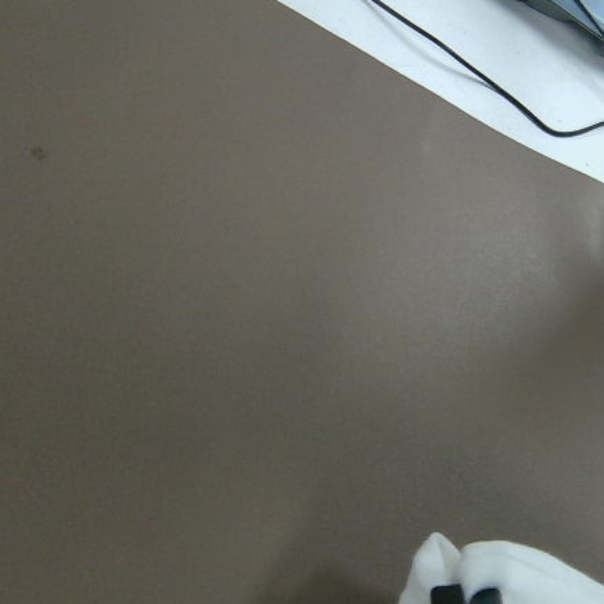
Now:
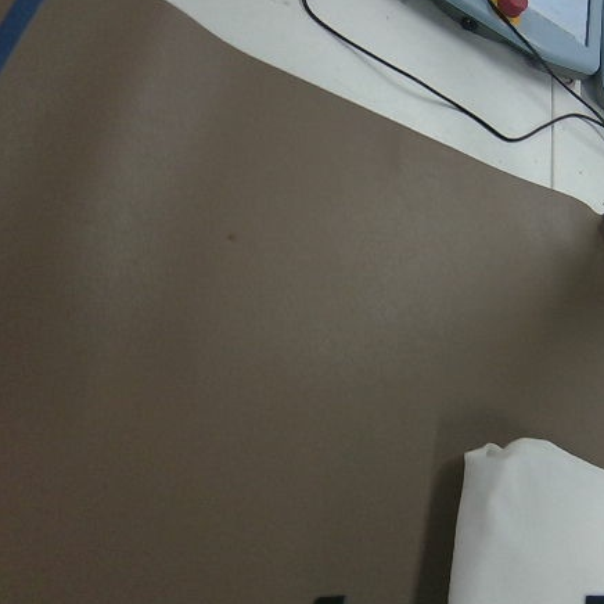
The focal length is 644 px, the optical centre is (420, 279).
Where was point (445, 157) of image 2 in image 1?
[423, 105]
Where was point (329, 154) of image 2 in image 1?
[240, 71]
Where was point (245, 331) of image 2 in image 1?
[18, 289]
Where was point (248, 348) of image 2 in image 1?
[13, 314]
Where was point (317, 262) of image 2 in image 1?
[177, 209]
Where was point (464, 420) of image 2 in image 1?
[366, 480]
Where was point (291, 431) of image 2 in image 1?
[46, 455]
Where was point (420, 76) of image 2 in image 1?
[449, 43]
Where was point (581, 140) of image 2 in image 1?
out of view
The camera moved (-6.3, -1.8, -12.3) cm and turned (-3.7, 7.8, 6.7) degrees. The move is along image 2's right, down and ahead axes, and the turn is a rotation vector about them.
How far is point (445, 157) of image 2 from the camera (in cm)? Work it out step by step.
Same point in image 1: (423, 105)
Lens distortion: small
With the camera's turn undone = (423, 105) rotated by (3.7, -7.8, -6.7) degrees = (311, 63)
Parallax in x = 311 - 445 = -134 px
Pixels from centre = 311 - 420 = -109 px
Depth = (focal length * move right - pixels from centre * move ahead) / parallax = (644 * (-6.3) - (-109) * (-12.3)) / (-134) = (-4057.2 - 1340.7) / (-134) = -5397.9 / (-134) = 40.3 cm
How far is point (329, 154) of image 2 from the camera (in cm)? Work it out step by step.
Same point in image 1: (240, 71)
Lens distortion: small
With the camera's turn undone = (240, 71) rotated by (3.7, -7.8, -6.7) degrees = (108, 41)
Parallax in x = 108 - 329 = -221 px
Pixels from centre = 108 - 420 = -312 px
Depth = (focal length * move right - pixels from centre * move ahead) / parallax = (644 * (-6.3) - (-312) * (-12.3)) / (-221) = (-4057.2 - 3837.6) / (-221) = -7894.8 / (-221) = 35.7 cm
